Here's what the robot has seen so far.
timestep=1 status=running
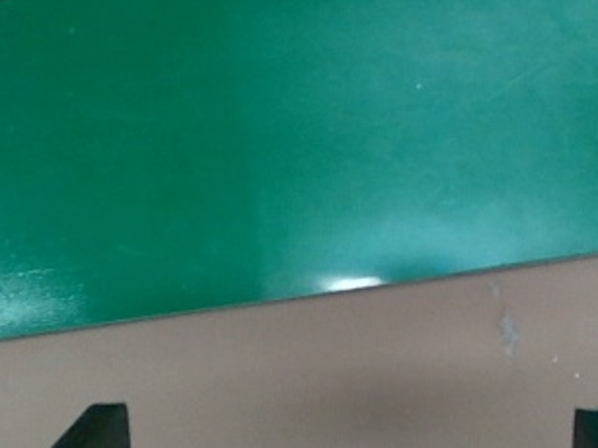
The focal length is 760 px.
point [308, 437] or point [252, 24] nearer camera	point [252, 24]
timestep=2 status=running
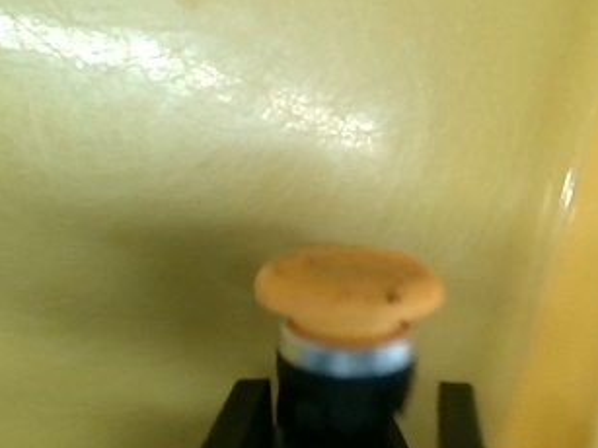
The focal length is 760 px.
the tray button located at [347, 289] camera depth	15 cm
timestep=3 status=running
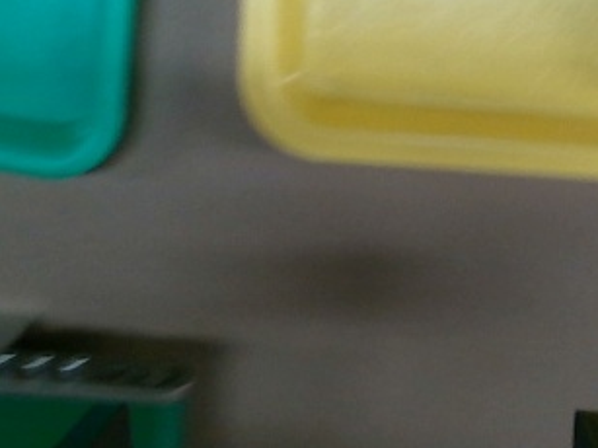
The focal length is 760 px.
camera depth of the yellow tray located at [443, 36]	34 cm
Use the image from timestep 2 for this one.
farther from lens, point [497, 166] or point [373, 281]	point [497, 166]
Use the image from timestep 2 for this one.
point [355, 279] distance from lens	15 cm
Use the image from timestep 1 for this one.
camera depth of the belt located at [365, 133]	32 cm
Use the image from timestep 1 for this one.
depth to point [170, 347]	43 cm
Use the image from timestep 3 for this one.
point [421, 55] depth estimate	34 cm
